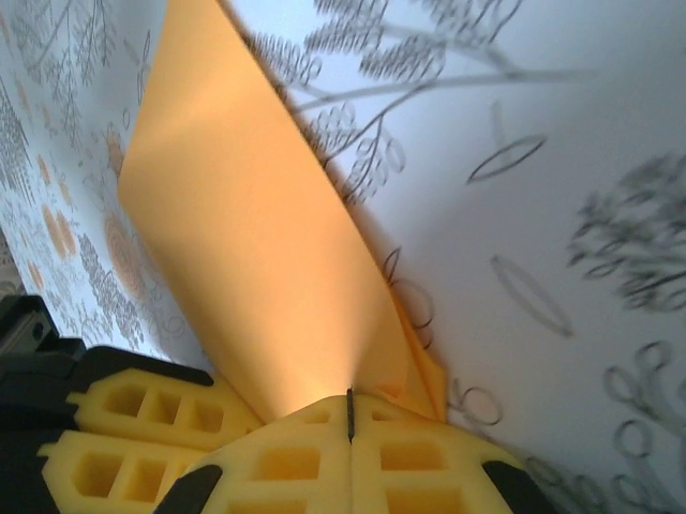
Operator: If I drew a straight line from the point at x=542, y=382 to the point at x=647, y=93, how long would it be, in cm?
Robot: ~3.9 centimetres
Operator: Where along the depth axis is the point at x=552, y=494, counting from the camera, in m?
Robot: ~0.064 metres
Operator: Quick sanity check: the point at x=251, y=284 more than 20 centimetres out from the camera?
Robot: nope
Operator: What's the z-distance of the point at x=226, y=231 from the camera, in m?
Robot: ~0.109 metres
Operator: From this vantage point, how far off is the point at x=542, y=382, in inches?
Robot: ~2.4 inches
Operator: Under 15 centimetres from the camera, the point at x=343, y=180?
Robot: yep
